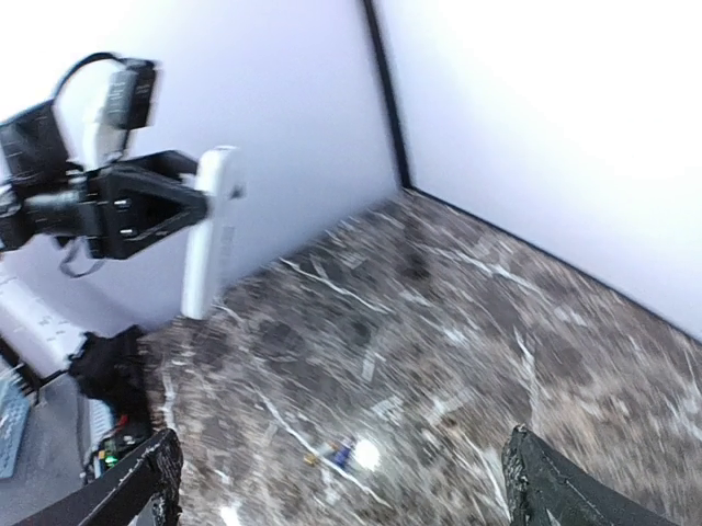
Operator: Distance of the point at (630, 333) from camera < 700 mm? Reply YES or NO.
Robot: YES
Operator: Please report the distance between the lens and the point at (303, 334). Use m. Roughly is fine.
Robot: ~0.60 m
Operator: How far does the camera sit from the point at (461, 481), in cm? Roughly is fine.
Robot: ~36 cm
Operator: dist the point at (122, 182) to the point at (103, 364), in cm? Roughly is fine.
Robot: ~39 cm
